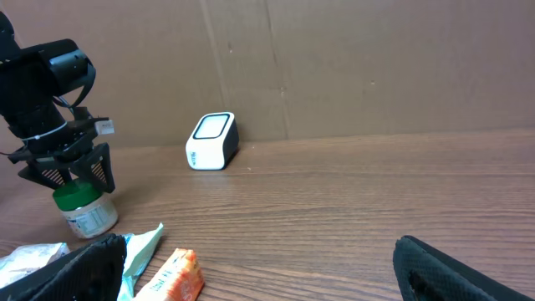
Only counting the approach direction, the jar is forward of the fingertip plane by 0.264 m.
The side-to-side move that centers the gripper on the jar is 0.275 m to the left.
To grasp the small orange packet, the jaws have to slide left.
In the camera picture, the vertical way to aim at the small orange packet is down.
